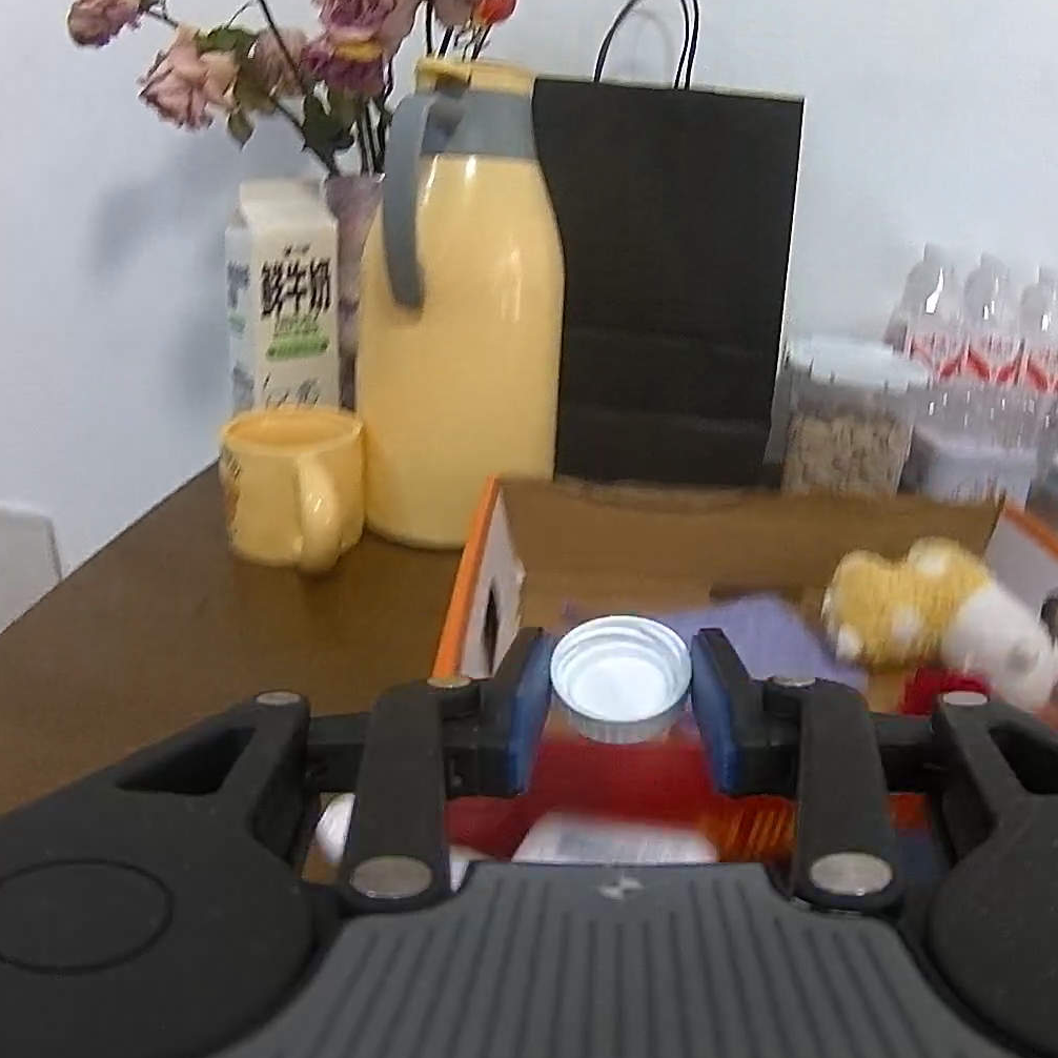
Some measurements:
1. To pick up the yellow jug near (462,384), how wide is it across?
Options: 8cm | 13cm
13cm
2. Is the red cardboard box near (735,547) nearer the camera than the white bottle cap near (622,678), or is it the reverse?
Options: the white bottle cap | the red cardboard box
the white bottle cap
3. Give me the depth of the black paper bag near (672,279).
Options: 60cm | 36cm | 21cm | 102cm
60cm
4. closest to cam between the milk carton near (283,310) and the yellow mug near (293,484)?
Options: the milk carton | the yellow mug
the yellow mug
